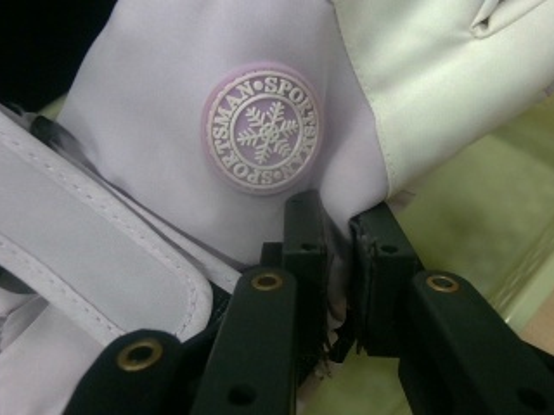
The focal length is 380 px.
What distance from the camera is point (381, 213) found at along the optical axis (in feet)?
0.303

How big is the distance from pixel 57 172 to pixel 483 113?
0.333ft

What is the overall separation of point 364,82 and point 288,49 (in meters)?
0.020

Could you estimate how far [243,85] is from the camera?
0.088 m

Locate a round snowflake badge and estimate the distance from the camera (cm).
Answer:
(264, 128), 9.1 cm

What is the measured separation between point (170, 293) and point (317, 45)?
0.067 meters

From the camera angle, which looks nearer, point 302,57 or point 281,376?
point 281,376

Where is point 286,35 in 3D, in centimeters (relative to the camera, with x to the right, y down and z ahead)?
(0.2, -4.0, 8.7)

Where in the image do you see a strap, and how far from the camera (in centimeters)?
(66, 241), 8.7 centimeters

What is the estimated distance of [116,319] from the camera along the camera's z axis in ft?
0.281

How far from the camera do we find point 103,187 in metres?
0.092

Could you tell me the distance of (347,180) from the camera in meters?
0.094

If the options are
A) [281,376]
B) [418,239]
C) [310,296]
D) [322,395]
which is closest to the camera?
[281,376]

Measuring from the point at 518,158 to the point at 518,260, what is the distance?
0.065 meters

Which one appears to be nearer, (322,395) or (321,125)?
(321,125)

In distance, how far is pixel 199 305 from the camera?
0.086 m

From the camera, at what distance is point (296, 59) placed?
0.289ft

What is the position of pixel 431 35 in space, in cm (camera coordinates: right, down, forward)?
(3.7, -4.1, 8.6)

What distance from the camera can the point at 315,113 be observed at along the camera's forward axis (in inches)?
3.60
